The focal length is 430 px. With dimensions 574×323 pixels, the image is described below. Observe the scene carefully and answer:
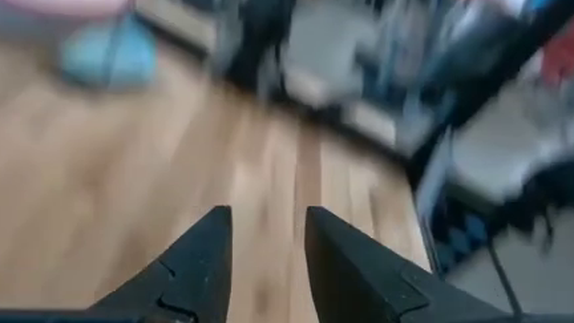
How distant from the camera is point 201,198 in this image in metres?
0.502

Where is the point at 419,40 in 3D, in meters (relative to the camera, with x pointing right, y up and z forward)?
(0.719, 0.669, 2.458)

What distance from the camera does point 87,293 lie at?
13.54 inches

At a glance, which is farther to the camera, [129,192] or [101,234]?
[129,192]

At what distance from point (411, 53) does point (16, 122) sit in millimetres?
2283

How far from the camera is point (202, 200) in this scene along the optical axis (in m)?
0.500

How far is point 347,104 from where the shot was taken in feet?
2.913

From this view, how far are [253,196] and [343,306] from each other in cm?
47.9

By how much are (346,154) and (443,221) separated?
0.261 metres

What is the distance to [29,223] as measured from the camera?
359mm

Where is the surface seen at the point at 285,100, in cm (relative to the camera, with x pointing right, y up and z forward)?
(-0.6, 11.0, 77.6)

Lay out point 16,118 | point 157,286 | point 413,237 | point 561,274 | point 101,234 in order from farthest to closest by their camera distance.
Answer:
point 561,274
point 413,237
point 16,118
point 101,234
point 157,286

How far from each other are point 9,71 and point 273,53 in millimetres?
487

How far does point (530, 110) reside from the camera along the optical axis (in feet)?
16.311

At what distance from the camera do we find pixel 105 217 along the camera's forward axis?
16.10 inches

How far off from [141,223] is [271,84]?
413mm

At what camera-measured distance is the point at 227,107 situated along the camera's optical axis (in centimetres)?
68.8

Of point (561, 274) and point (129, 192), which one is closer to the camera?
point (129, 192)

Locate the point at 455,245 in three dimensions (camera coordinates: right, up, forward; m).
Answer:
(0.327, -0.165, 0.897)

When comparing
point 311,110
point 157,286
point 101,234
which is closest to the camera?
point 157,286

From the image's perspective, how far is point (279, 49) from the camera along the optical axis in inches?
28.48

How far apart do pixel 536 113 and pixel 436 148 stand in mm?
4746

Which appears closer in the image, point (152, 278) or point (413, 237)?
point (152, 278)
